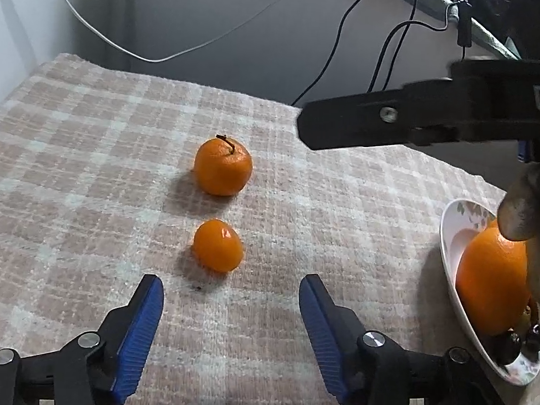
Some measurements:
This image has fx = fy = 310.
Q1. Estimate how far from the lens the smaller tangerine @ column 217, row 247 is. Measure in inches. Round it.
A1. 6 inches

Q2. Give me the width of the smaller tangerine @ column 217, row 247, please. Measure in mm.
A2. 24 millimeters

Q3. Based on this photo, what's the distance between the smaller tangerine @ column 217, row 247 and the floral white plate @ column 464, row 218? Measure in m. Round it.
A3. 0.23 meters

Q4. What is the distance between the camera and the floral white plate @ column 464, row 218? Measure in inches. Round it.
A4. 9 inches

